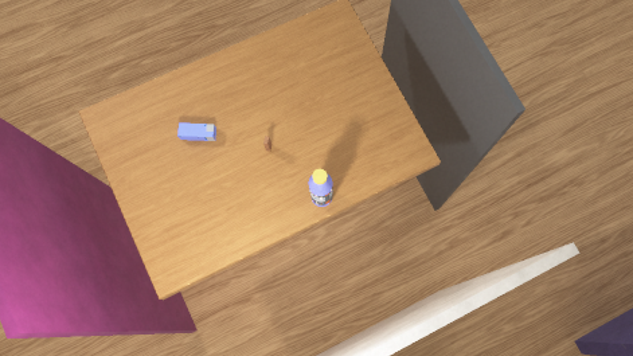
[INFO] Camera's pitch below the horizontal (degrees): 73
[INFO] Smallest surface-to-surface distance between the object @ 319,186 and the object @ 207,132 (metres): 0.266
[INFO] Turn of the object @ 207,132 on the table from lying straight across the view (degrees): 3
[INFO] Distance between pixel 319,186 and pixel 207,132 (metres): 0.334
